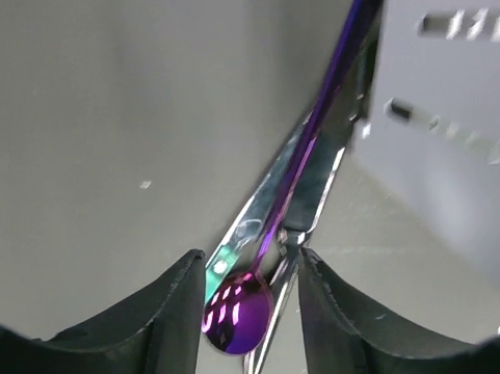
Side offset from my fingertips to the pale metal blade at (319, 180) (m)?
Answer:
0.036 m right.
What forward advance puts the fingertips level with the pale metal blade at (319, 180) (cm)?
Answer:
6.7 cm.
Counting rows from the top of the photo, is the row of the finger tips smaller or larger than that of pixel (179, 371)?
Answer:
Smaller.
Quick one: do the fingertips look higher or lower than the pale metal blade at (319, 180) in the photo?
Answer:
Lower.
